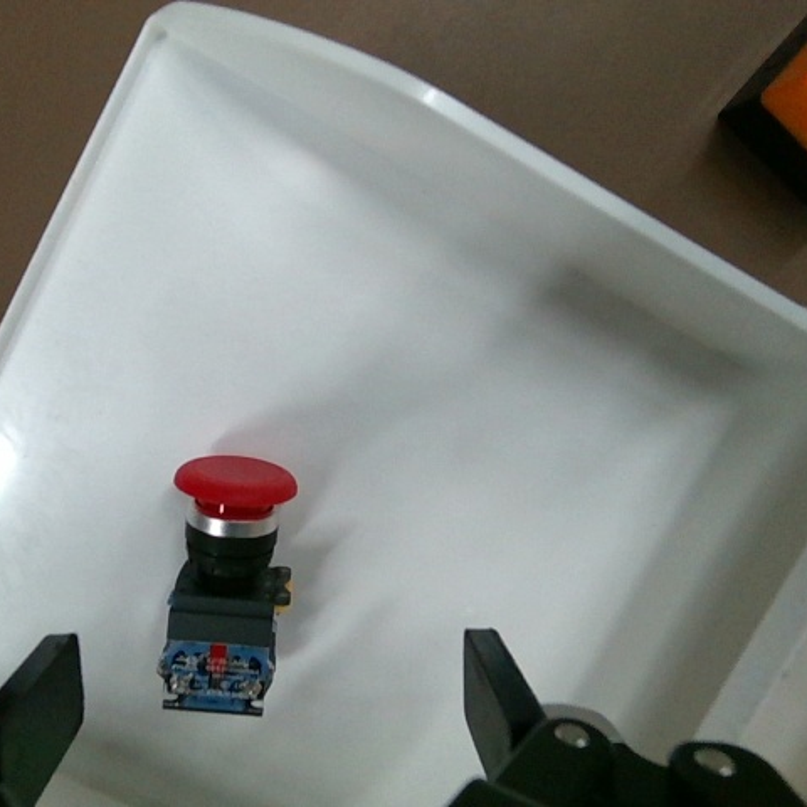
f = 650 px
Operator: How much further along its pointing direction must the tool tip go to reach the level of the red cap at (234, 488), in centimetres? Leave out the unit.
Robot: 4.0
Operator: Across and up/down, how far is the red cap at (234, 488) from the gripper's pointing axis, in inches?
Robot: left by 0.5, then up by 1.2
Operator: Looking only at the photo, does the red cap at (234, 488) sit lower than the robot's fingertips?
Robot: no
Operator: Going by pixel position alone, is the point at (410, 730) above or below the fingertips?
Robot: below
